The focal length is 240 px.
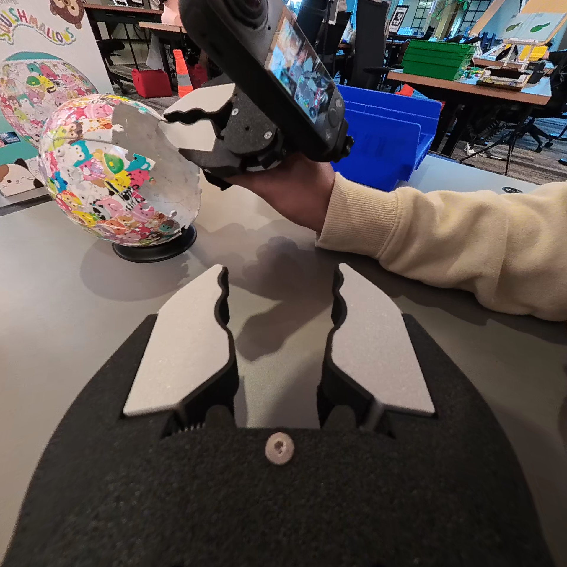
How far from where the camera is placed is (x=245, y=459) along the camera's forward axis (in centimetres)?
4.7

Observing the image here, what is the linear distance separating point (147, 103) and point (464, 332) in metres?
4.41

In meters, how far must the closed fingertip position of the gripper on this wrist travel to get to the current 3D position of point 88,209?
0.17

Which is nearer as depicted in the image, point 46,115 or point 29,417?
point 29,417

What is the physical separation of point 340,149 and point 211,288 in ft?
0.47

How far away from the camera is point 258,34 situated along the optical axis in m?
0.11

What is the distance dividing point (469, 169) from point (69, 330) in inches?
27.84

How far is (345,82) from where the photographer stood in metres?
4.09

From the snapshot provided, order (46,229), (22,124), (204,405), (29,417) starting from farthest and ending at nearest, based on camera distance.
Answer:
(22,124) → (46,229) → (29,417) → (204,405)

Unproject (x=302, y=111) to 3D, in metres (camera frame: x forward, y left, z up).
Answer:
(0.142, -0.011, 0.102)

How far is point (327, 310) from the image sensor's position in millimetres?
227

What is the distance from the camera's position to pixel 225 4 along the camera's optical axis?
10.0 centimetres

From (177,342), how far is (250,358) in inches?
4.66

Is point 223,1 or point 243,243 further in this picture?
point 243,243

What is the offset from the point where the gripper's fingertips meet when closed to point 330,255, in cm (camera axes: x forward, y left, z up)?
(14.0, -5.7, 2.3)

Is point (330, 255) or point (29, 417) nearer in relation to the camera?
point (29, 417)

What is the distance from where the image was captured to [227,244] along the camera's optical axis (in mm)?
284

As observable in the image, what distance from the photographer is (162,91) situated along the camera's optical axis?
3502 mm

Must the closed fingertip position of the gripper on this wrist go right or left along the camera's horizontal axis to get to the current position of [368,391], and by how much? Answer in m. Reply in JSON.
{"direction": "right", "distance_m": 0.024}

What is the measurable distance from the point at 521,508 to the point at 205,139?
0.814ft

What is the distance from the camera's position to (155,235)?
224mm

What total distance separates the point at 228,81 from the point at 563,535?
377 millimetres

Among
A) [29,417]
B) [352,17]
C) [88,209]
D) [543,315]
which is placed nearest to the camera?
[29,417]

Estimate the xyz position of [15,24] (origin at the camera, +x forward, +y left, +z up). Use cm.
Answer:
(26.4, 29.8, 28.7)

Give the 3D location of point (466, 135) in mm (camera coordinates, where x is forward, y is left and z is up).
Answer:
(2692, -2067, 1676)

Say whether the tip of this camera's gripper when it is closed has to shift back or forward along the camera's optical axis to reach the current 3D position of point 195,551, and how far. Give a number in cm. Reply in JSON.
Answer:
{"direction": "back", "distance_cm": 10.6}

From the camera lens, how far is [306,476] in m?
0.04
